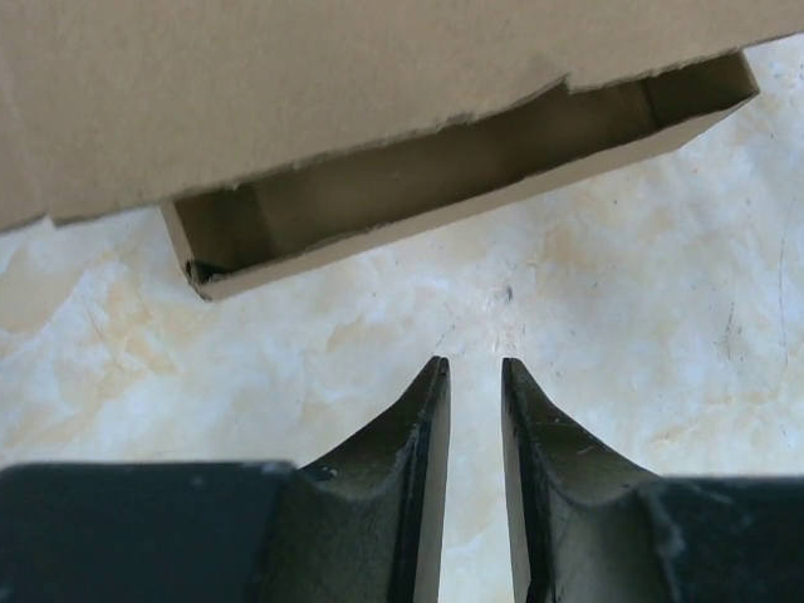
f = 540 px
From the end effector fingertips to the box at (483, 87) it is 8.2 cm.
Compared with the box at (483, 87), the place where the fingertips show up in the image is lower.
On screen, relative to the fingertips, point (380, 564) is lower.
